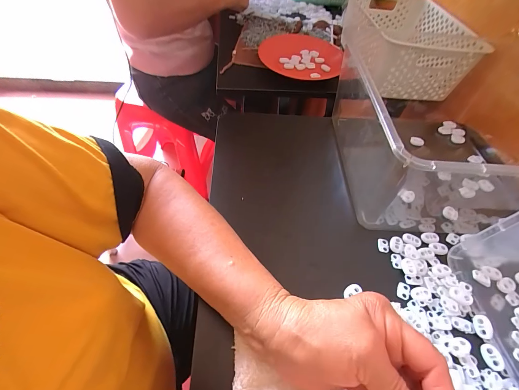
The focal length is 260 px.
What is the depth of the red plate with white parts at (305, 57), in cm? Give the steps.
Endpoints: (257, 50), (341, 65)
Actual size ≈ 19.7 cm
Apparent size = √((341 - 257)² + (65 - 50)²) = 85 px
Distance from the camera = focal length · actual size / apparent size = 260 · 19.7 / 85 = 60.3 cm
